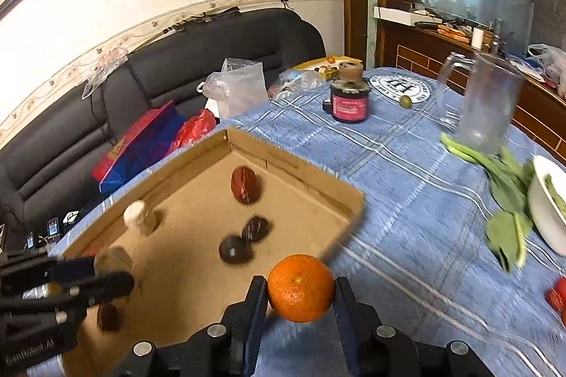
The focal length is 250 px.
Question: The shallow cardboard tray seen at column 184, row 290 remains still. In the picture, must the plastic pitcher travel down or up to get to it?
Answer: down

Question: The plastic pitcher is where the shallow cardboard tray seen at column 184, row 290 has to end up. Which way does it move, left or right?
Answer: right

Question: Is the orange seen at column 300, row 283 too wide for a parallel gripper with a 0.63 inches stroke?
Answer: yes

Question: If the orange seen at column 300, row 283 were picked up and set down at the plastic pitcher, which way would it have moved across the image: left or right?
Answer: right

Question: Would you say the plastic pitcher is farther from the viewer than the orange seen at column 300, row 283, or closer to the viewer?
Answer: farther

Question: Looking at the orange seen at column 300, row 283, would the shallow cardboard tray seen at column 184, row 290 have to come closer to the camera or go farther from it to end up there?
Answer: closer

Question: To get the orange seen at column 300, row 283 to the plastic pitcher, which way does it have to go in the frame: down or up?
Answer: up

